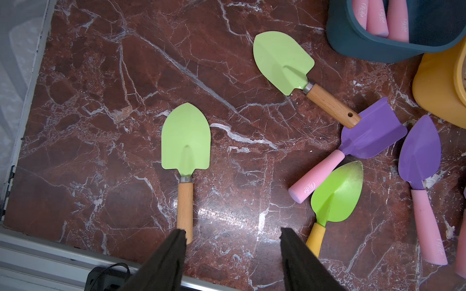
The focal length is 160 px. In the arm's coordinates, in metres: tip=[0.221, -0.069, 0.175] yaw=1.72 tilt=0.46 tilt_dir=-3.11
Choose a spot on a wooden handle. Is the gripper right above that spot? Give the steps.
Wooden handle: at (321, 97)
Going straight down, the gripper lands at: (225, 176)
Error right in the picture: about 0.142 m
Error up in the picture: about 0.114 m
Picture right, in the arm's axes = (cos(yaw), sin(yaw)) = (cos(1.72), sin(1.72)) = (-0.149, 0.989)
Picture up, in the arm's axes = (-sin(yaw), cos(yaw)) = (-0.989, -0.149)
Move = error right * picture right + error up * picture up = 0.142 * (-0.149, 0.989) + 0.114 * (-0.989, -0.149) = (-0.134, 0.123) m
New position = tip + move = (0.221, -0.069) + (-0.134, 0.123) = (0.087, 0.054) m
Length of the move = sqrt((-0.134)^2 + 0.123^2) = 0.182 m
Lined up (within 0.02 m)? 0.182 >= 0.02, so no
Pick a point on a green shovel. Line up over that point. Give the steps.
Green shovel: at (185, 129)
Going straight down, the gripper lands at: (225, 176)
Error right in the picture: about -0.062 m
Error up in the picture: about 0.070 m
Picture right, in the arm's axes = (cos(yaw), sin(yaw)) = (cos(1.72), sin(1.72)) = (-0.149, 0.989)
Picture up, in the arm's axes = (-sin(yaw), cos(yaw)) = (-0.989, -0.149)
Move = error right * picture right + error up * picture up = -0.062 * (-0.149, 0.989) + 0.070 * (-0.989, -0.149) = (-0.060, -0.072) m
New position = tip + move = (0.221, -0.069) + (-0.060, -0.072) = (0.161, -0.141) m
Length of the move = sqrt((-0.060)^2 + (-0.072)^2) = 0.094 m
Lined up before the move (within 0.02 m)? 0.094 >= 0.02, so no
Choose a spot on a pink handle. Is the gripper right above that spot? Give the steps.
Pink handle: at (316, 176)
Going straight down, the gripper lands at: (225, 176)
Error right in the picture: about 0.135 m
Error up in the picture: about 0.004 m
Picture right, in the arm's axes = (cos(yaw), sin(yaw)) = (cos(1.72), sin(1.72)) = (-0.149, 0.989)
Picture up, in the arm's axes = (-sin(yaw), cos(yaw)) = (-0.989, -0.149)
Move = error right * picture right + error up * picture up = 0.135 * (-0.149, 0.989) + 0.004 * (-0.989, -0.149) = (-0.024, 0.133) m
New position = tip + move = (0.221, -0.069) + (-0.024, 0.133) = (0.197, 0.064) m
Length of the move = sqrt((-0.024)^2 + 0.133^2) = 0.135 m
Lined up (within 0.02 m)? 0.135 >= 0.02, so no
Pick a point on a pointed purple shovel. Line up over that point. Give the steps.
Pointed purple shovel: at (421, 150)
Going straight down, the gripper lands at: (225, 176)
Error right in the picture: about 0.321 m
Error up in the picture: about 0.039 m
Picture right, in the arm's axes = (cos(yaw), sin(yaw)) = (cos(1.72), sin(1.72)) = (-0.149, 0.989)
Picture up, in the arm's axes = (-sin(yaw), cos(yaw)) = (-0.989, -0.149)
Move = error right * picture right + error up * picture up = 0.321 * (-0.149, 0.989) + 0.039 * (-0.989, -0.149) = (-0.086, 0.312) m
New position = tip + move = (0.221, -0.069) + (-0.086, 0.312) = (0.135, 0.243) m
Length of the move = sqrt((-0.086)^2 + 0.312^2) = 0.324 m
Lined up before the move (within 0.02 m)? 0.324 >= 0.02, so no
